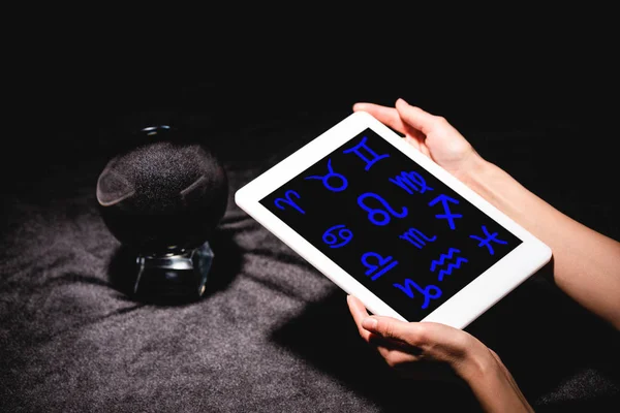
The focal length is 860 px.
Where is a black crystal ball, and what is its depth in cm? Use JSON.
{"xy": [163, 192], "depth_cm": 75.5}
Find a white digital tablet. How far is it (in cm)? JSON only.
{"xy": [393, 226], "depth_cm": 75.5}
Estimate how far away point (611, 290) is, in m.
0.776
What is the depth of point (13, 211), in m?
0.951
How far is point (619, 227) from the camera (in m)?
0.915
